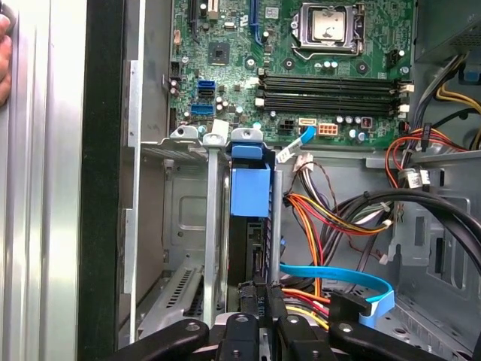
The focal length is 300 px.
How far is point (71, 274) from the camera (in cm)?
32.6
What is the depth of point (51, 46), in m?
0.321
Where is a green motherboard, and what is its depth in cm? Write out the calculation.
Position in the image: (291, 64)
Opposite edges: (170, 69), (409, 74)
Size in the image = √((409 − 170)² + (74 − 69)²) = 239 px
Physical size ≈ 24.7 cm
Depth = focal length × physical size ÷ size in the image = 300 × 24.7 ÷ 239 = 31.0 cm
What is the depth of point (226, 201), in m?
0.174
